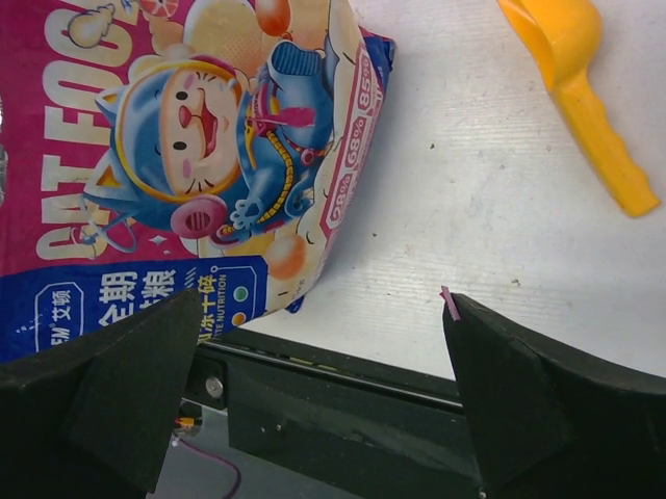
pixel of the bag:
x=208, y=156
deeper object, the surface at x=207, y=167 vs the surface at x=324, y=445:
The surface at x=324, y=445
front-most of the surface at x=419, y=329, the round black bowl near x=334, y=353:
Round black bowl not visible
